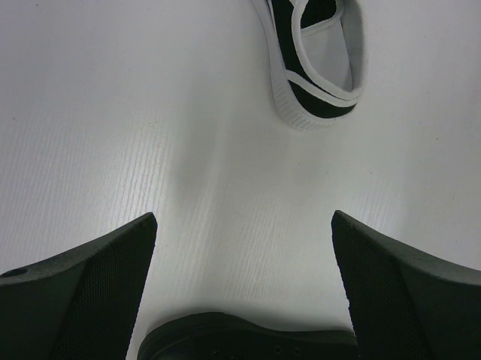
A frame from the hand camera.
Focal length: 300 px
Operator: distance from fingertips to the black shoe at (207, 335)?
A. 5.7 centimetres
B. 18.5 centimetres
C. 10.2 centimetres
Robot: B
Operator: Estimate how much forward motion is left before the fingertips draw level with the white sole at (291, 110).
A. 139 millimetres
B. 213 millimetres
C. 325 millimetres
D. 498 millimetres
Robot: A
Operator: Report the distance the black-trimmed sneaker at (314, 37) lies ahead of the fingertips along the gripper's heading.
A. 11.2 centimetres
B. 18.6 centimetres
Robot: B
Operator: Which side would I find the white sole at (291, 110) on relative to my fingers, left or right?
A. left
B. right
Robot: B
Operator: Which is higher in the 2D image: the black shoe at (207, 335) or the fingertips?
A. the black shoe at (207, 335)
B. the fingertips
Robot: B
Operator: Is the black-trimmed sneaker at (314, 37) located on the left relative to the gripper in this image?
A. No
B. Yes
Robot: A
